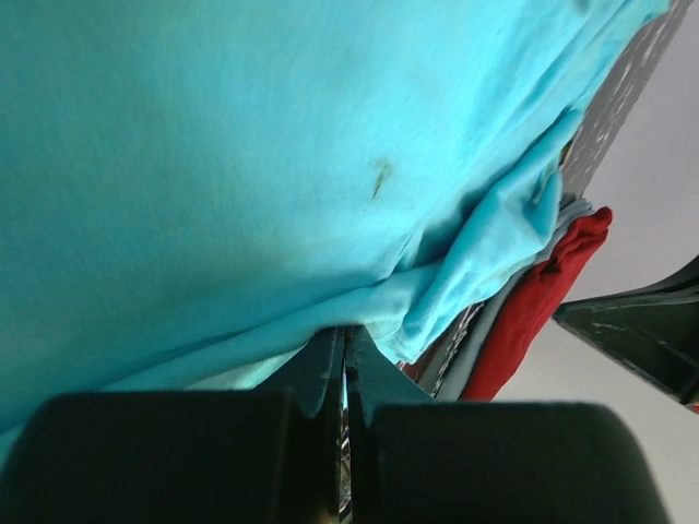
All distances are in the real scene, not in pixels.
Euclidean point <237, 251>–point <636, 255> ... 61.1 centimeters
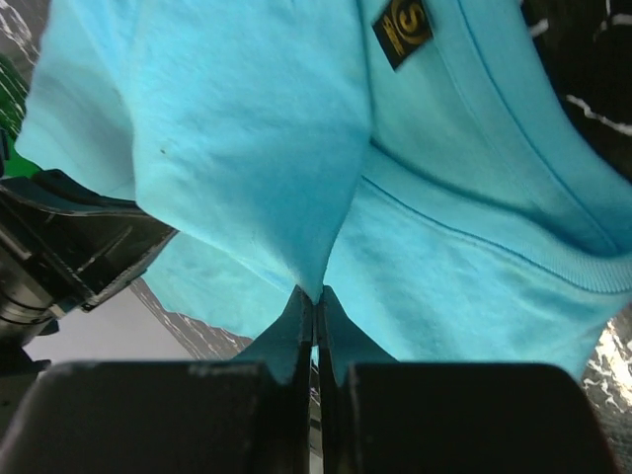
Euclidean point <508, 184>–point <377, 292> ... 10.3 centimeters
